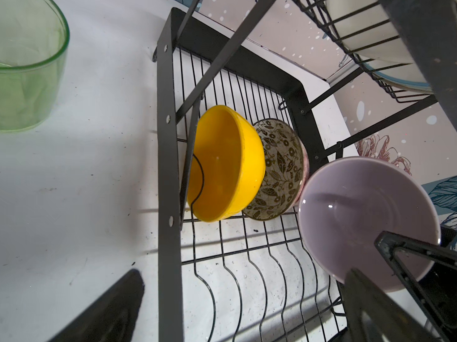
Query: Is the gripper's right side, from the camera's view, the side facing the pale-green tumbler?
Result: no
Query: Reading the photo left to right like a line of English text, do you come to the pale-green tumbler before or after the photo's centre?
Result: before
